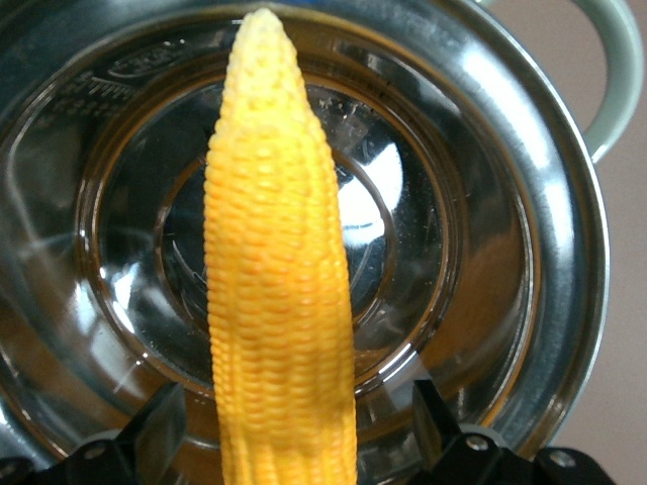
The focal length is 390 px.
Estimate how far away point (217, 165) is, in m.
0.12
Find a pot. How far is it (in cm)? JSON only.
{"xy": [566, 254], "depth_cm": 13.0}
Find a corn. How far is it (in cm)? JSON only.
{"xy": [278, 304], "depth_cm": 13.0}
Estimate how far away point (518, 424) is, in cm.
14.7
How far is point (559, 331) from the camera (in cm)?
13.7
